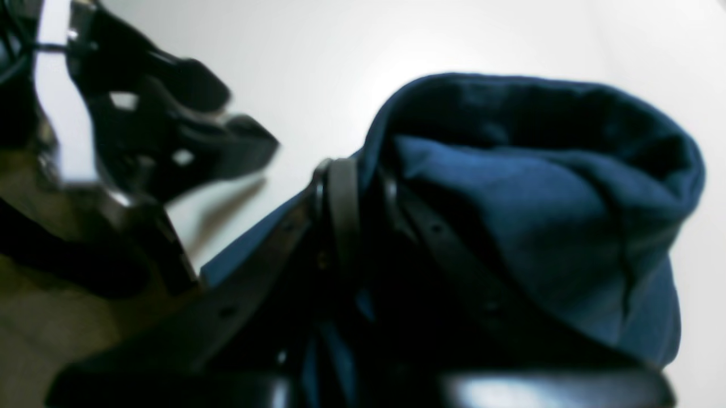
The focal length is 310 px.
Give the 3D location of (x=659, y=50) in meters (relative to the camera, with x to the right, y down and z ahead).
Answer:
(0.275, -0.143, 0.284)

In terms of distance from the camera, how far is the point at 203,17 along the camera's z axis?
248 millimetres

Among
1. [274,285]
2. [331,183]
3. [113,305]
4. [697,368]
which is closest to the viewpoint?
[274,285]

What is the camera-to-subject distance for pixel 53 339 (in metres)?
0.863

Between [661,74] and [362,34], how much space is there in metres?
0.270

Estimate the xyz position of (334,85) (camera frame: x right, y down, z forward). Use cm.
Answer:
(-2.2, -9.2, 24.0)

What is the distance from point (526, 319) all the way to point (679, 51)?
0.391 m

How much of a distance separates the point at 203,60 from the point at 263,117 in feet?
0.223

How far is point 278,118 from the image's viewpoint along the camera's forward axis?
227mm

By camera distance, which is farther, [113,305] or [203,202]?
[113,305]

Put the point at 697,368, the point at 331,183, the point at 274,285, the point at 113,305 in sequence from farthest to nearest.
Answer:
the point at 113,305 > the point at 697,368 > the point at 331,183 > the point at 274,285

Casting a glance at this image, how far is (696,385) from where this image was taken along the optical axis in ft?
0.643

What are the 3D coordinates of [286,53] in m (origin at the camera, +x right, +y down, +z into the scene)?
(-0.061, -0.119, 0.244)

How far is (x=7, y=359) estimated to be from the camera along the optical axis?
32.92 inches

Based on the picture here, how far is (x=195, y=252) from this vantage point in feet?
0.637

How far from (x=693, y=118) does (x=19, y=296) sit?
146.5 centimetres

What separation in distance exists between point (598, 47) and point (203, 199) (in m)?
0.354

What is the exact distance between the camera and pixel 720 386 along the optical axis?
19.7cm

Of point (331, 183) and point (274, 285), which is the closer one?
point (274, 285)

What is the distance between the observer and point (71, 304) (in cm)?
89.0

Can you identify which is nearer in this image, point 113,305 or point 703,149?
point 703,149

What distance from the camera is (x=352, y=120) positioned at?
0.759 ft

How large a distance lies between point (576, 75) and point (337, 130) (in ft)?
0.695
